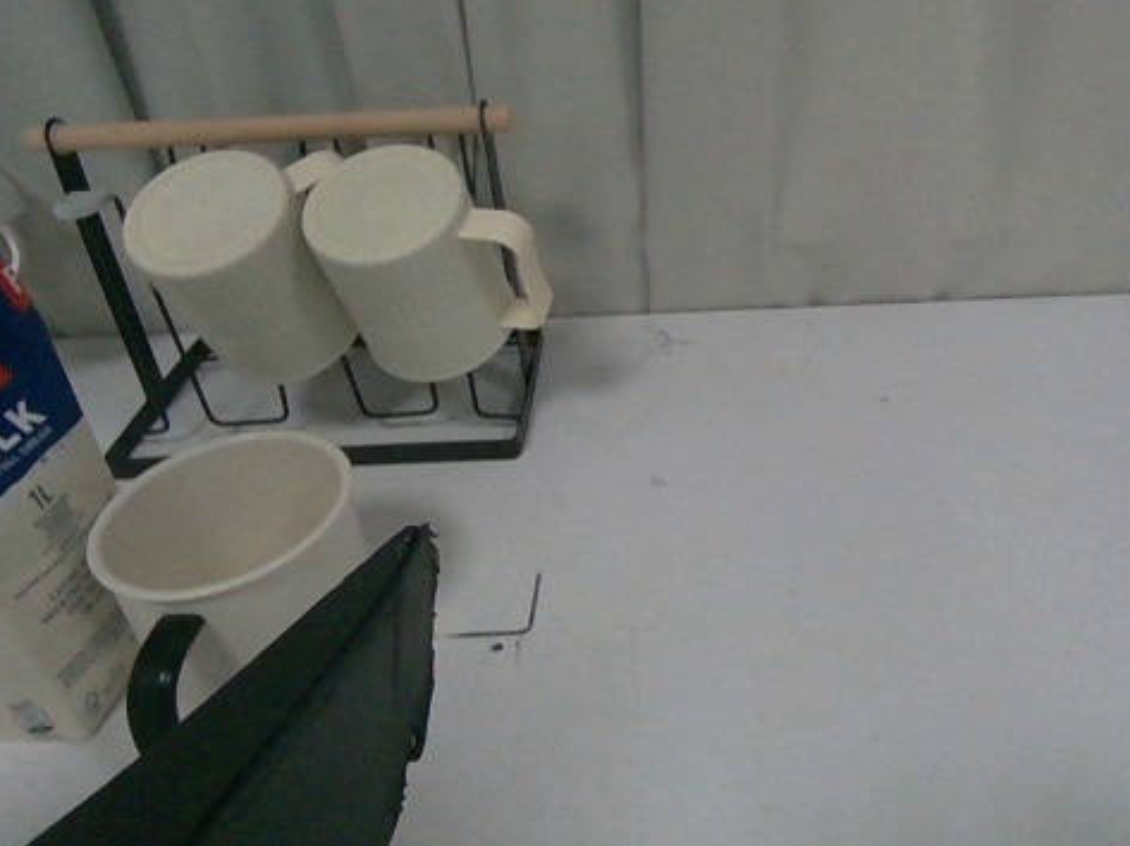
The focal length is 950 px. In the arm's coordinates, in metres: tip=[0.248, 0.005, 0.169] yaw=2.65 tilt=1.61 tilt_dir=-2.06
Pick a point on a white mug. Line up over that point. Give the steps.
White mug: at (211, 233)
Going straight down, the gripper lands: below the image
Error right in the image ≈ -0.237 m
Error up in the image ≈ 0.315 m
Image right, in the arm's axes = (cos(yaw), sin(yaw)) = (cos(2.65), sin(2.65)) = (-0.882, 0.472)
Image up, in the arm's axes = (-sin(yaw), cos(yaw)) = (-0.472, -0.882)
Move = error right × image right + error up × image up = -0.237 × (-0.882, 0.472) + 0.315 × (-0.472, -0.882) = (0.060, -0.390) m
New position = tip + move = (0.248, 0.005) + (0.060, -0.390) = (0.308, -0.385) m
Distance to move = √(0.060² + (-0.390)²) = 0.395 m
Lined up before moving (within 0.02 m)? 0.395 ≥ 0.02, so no
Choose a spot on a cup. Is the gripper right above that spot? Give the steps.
Cup: at (237, 531)
Going straight down, the gripper lands: below the image
Error right in the image ≈ -0.223 m
Error up in the image ≈ 0.246 m
Image right, in the arm's axes = (cos(yaw), sin(yaw)) = (cos(2.65), sin(2.65)) = (-0.882, 0.472)
Image up, in the arm's axes = (-sin(yaw), cos(yaw)) = (-0.472, -0.882)
Move = error right × image right + error up × image up = -0.223 × (-0.882, 0.472) + 0.246 × (-0.472, -0.882) = (0.081, -0.322) m
New position = tip + move = (0.248, 0.005) + (0.081, -0.322) = (0.329, -0.317) m
Distance to move = √(0.081² + (-0.322)²) = 0.332 m
Lined up (within 0.02 m)? 0.332 ≥ 0.02, so no
